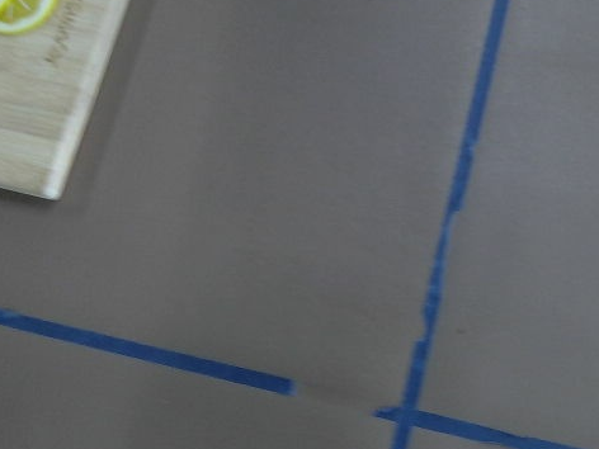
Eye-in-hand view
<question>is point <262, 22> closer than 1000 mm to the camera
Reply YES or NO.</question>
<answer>YES</answer>
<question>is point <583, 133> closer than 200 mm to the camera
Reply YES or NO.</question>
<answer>NO</answer>
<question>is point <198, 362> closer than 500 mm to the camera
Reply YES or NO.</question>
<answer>YES</answer>
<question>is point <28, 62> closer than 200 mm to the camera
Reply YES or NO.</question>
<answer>NO</answer>
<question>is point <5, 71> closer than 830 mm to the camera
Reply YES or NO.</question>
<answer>YES</answer>
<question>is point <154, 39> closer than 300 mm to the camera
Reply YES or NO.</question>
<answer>NO</answer>
